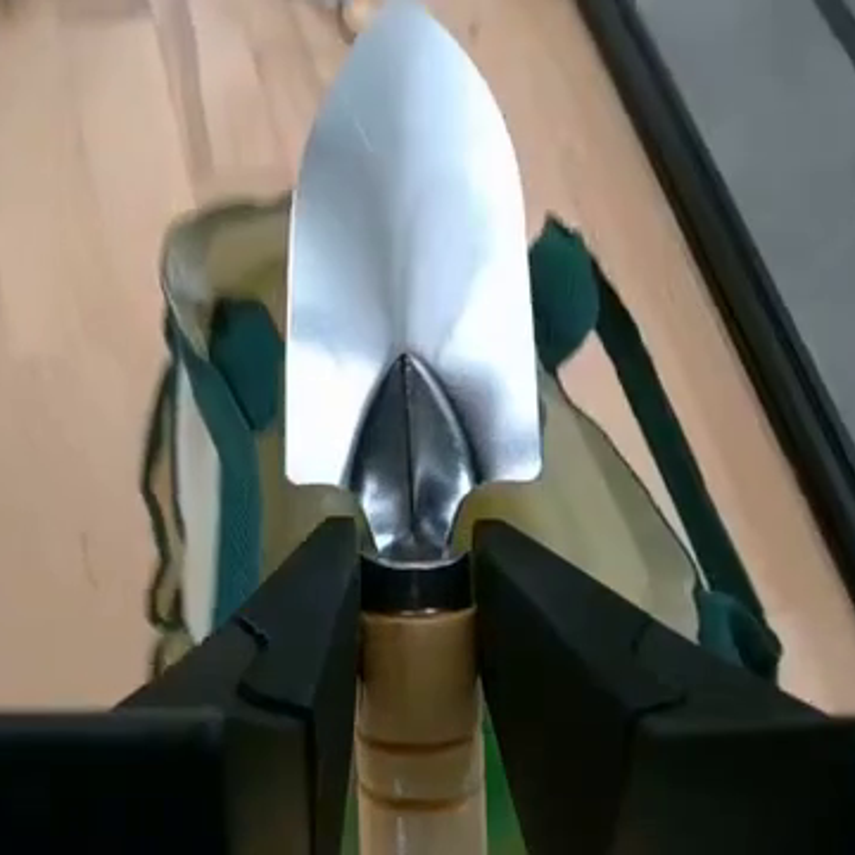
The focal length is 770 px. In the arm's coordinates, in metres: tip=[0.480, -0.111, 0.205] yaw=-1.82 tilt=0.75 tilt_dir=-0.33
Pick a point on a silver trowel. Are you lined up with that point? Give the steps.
Silver trowel: pixel (409, 333)
Spot straight below the gripper: (425, 557)
Offset right in the picture ≈ -0.004 m
Offset up in the picture ≈ 0.026 m
Picture right, in the arm's axes = (cos(yaw), sin(yaw)) = (cos(-1.82), sin(-1.82)) = (-0.247, -0.969)
Picture up, in the arm's axes = (-sin(yaw), cos(yaw)) = (0.969, -0.247)
Move = offset right * picture right + offset up * picture up = -0.004 * (-0.247, -0.969) + 0.026 * (0.969, -0.247) = (0.026, -0.003) m
New position = tip + move = (0.480, -0.111) + (0.026, -0.003) = (0.506, -0.114) m
Distance to move = sqrt(0.026^2 + (-0.003)^2) = 0.026 m
Lined up (within 0.02 m)? 0.026 >= 0.02, so no
